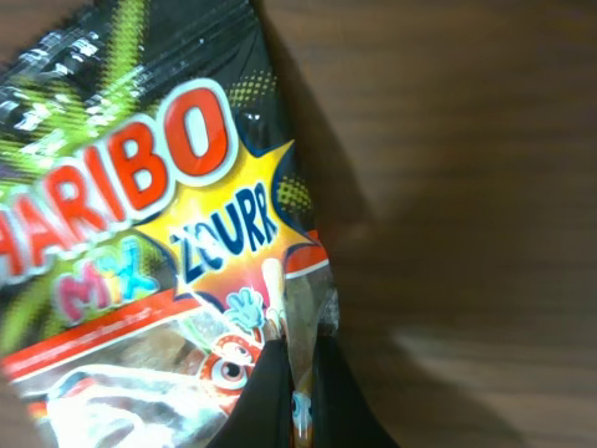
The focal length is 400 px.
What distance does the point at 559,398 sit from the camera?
9.3 centimetres

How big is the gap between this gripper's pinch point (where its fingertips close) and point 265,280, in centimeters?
2.2

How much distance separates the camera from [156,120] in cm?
9.6

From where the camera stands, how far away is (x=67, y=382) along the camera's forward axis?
120 mm

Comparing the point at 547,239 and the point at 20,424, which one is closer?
the point at 547,239

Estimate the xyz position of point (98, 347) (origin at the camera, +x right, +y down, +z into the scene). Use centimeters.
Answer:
(-5.7, 3.5, 11.4)

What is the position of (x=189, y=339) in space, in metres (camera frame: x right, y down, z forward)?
(-0.029, 0.030, 0.106)

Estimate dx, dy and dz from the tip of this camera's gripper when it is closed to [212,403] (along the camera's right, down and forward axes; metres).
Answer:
(-0.022, 0.014, 0.013)

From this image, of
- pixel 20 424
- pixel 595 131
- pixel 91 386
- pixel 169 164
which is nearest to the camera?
pixel 595 131

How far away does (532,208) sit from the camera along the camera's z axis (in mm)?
84

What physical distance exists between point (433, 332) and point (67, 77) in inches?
4.37

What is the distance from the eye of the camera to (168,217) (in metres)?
0.10

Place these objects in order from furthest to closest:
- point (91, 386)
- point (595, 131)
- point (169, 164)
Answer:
point (91, 386)
point (169, 164)
point (595, 131)

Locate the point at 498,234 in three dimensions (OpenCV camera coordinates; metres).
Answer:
(0.043, 0.002, 0.087)

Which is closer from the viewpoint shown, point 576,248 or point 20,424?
point 576,248

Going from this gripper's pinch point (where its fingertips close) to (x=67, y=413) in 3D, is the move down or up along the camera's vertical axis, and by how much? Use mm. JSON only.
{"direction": "down", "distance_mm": 24}

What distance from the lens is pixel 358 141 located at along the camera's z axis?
3.53 inches

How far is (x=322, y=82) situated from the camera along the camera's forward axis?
8.8cm

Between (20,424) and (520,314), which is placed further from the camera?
(20,424)

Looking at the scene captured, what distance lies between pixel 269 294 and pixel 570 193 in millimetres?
68

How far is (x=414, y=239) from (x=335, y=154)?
0.03 meters

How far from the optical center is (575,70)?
75 millimetres

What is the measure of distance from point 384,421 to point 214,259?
0.206ft

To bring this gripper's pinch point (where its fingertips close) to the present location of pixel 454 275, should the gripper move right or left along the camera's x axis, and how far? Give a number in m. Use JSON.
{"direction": "right", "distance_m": 0.037}

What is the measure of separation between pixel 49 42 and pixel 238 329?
0.287 feet

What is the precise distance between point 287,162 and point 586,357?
0.08 meters

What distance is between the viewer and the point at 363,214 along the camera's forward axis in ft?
0.31
